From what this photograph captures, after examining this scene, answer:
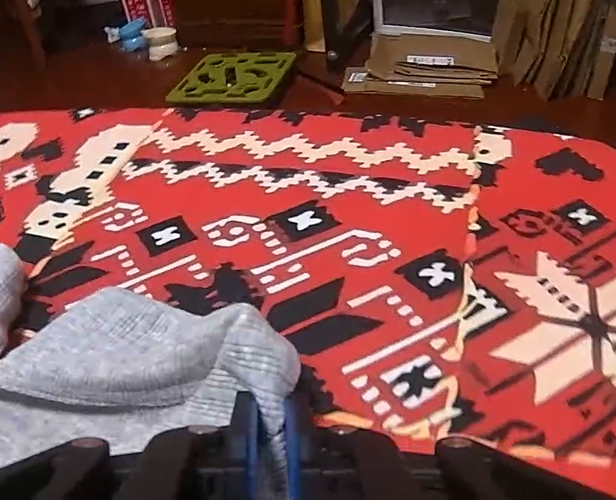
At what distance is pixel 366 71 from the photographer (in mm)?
1565

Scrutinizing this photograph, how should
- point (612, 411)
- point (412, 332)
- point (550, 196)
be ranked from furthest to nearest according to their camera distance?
point (550, 196)
point (412, 332)
point (612, 411)

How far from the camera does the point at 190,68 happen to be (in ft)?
5.815

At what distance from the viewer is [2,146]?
41.5cm

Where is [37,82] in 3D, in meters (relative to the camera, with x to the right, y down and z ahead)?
(-1.129, -0.727, 1.937)

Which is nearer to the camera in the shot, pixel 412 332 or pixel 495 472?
pixel 495 472

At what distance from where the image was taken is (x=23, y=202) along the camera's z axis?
0.346 m

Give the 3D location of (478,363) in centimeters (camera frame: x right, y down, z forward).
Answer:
(7.5, 4.9, 21.7)

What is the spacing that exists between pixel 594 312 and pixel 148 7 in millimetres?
2218

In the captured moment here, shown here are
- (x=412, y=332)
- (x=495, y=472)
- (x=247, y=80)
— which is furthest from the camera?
(x=247, y=80)

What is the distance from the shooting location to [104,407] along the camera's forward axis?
0.187m

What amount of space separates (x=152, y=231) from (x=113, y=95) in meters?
1.615

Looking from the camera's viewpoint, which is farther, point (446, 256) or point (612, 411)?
point (446, 256)

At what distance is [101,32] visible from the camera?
2210 mm

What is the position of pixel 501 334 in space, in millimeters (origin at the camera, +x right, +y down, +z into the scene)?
(89, 38, 227)

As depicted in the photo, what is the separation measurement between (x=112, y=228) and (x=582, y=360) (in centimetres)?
27.3

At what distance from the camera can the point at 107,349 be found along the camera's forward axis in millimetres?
207

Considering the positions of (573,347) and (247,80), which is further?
(247,80)

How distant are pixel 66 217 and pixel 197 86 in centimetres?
130.4

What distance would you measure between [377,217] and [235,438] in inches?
8.13

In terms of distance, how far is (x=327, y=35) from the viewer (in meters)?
1.572

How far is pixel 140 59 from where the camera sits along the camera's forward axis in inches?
75.09

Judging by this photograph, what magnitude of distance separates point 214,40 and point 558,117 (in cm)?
123.7
